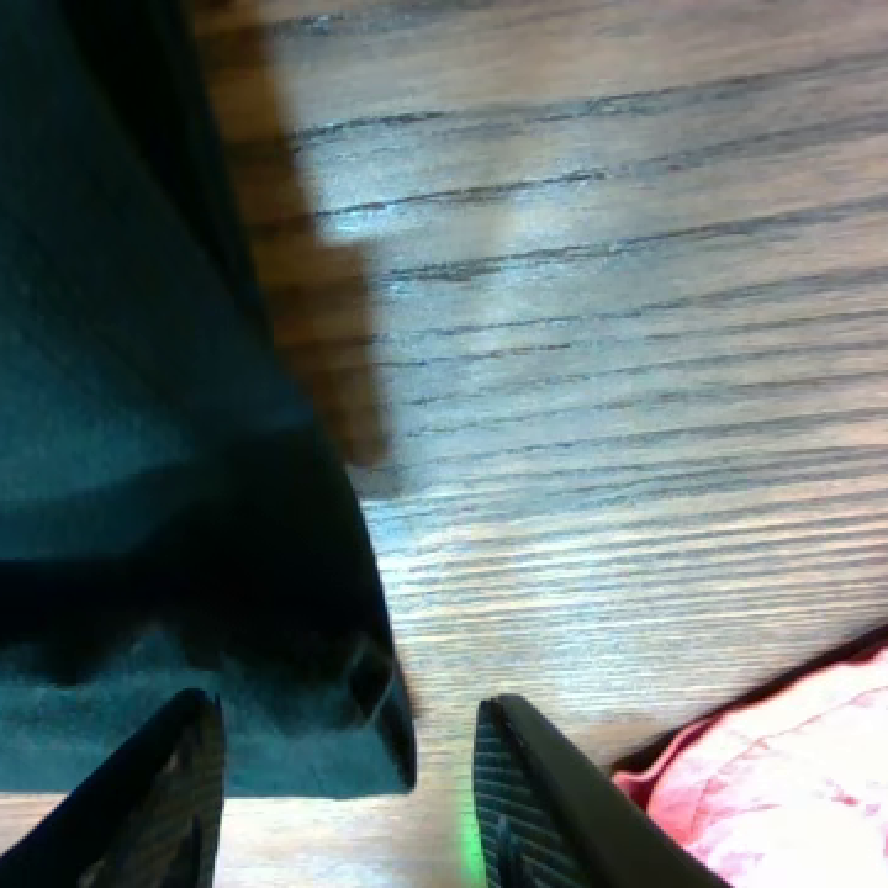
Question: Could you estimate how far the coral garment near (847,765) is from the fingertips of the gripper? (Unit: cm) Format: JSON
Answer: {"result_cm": 14.6}

